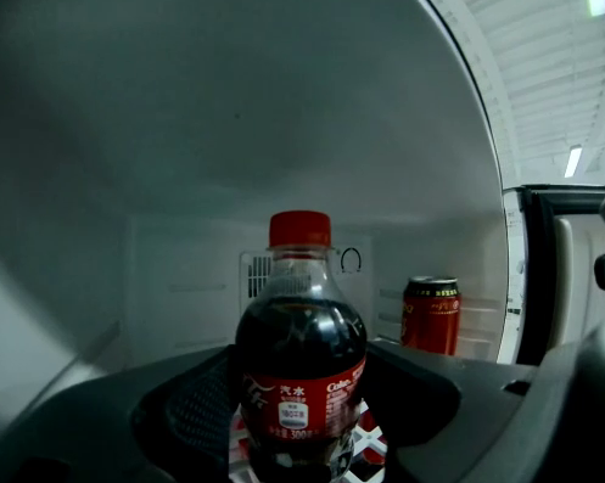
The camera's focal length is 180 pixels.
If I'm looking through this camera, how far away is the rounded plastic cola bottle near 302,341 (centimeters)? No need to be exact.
6 cm
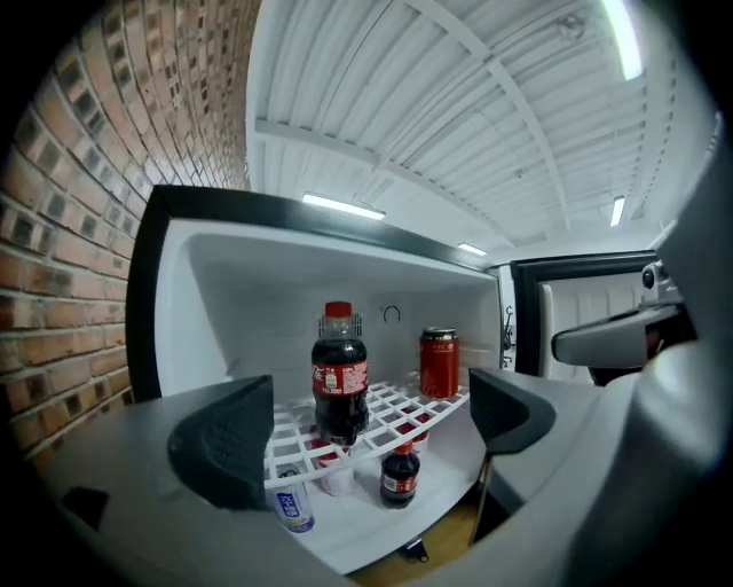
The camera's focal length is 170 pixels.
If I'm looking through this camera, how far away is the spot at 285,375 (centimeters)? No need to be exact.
25 cm
